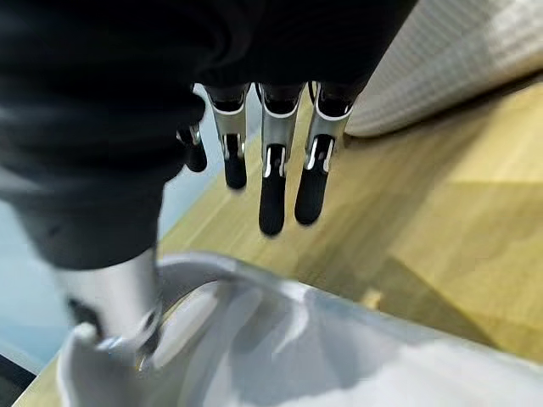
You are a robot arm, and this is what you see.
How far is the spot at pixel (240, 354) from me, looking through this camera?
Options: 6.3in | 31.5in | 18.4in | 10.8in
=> 6.3in
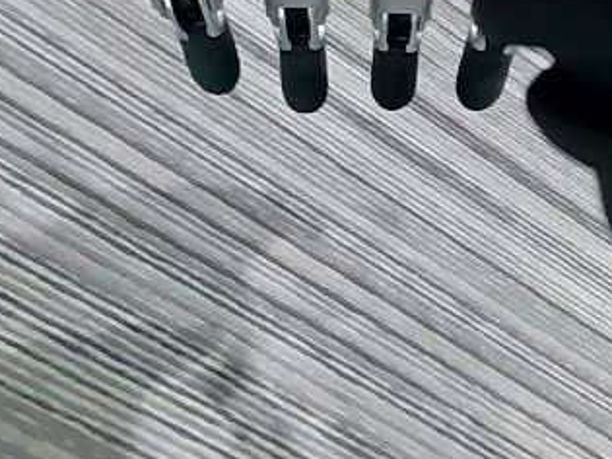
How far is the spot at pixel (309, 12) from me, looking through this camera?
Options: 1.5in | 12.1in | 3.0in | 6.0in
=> 6.0in
